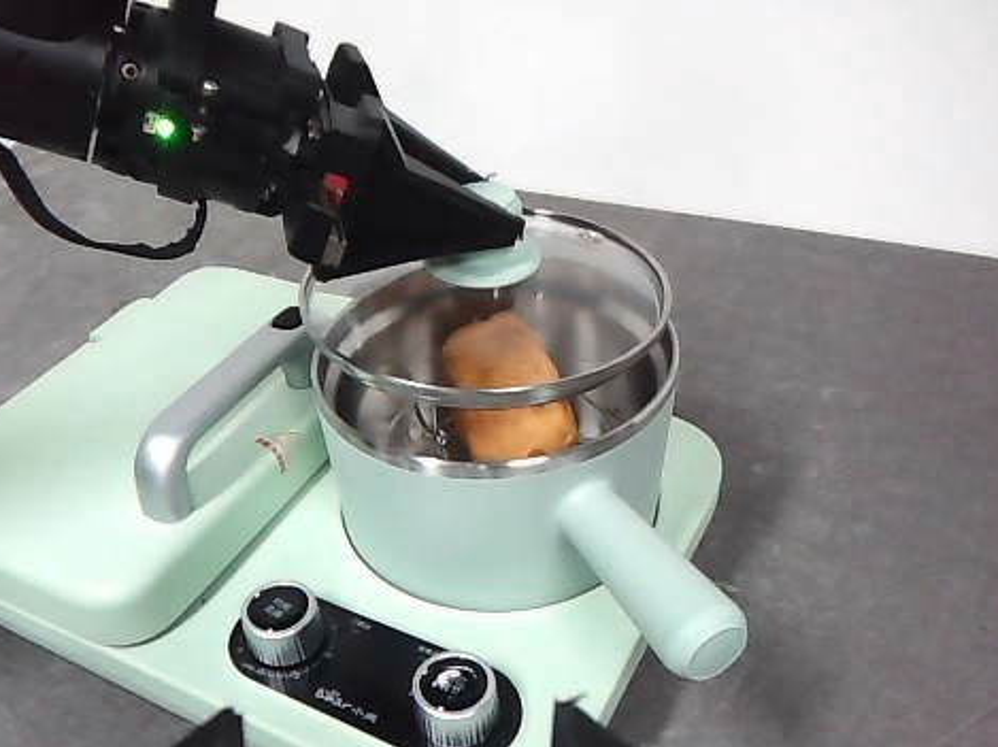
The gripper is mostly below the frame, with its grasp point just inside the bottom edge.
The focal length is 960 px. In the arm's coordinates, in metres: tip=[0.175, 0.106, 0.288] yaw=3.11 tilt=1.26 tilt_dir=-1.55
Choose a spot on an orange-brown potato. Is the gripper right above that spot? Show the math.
Orange-brown potato: at (503, 373)
Going straight down, the gripper lands: below the image
Error right in the image: about 0.028 m
Error up in the image: about 0.272 m
Image right, in the arm's axes = (cos(yaw), sin(yaw)) = (cos(3.11), sin(3.11)) = (-1.000, 0.032)
Image up, in the arm's axes = (-sin(yaw), cos(yaw)) = (-0.032, -1.000)
Move = error right * image right + error up * image up = 0.028 * (-1.000, 0.032) + 0.272 * (-0.032, -1.000) = (-0.037, -0.271) m
New position = tip + move = (0.175, 0.106) + (-0.037, -0.271) = (0.138, -0.165) m
Length of the move = sqrt((-0.037)^2 + (-0.271)^2) = 0.274 m
Lined up (within 0.02 m)? 0.274 >= 0.02, so no
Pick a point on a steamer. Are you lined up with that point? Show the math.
Steamer: at (492, 511)
Going straight down, the gripper lands: below the image
Error right in the image: about 0.017 m
Error up in the image: about 0.208 m
Image right, in the arm's axes = (cos(yaw), sin(yaw)) = (cos(3.11), sin(3.11)) = (-1.000, 0.032)
Image up, in the arm's axes = (-sin(yaw), cos(yaw)) = (-0.032, -1.000)
Move = error right * image right + error up * image up = 0.017 * (-1.000, 0.032) + 0.208 * (-0.032, -1.000) = (-0.024, -0.207) m
New position = tip + move = (0.175, 0.106) + (-0.024, -0.207) = (0.151, -0.101) m
Length of the move = sqrt((-0.024)^2 + (-0.207)^2) = 0.208 m
Lined up (within 0.02 m)? 0.208 >= 0.02, so no
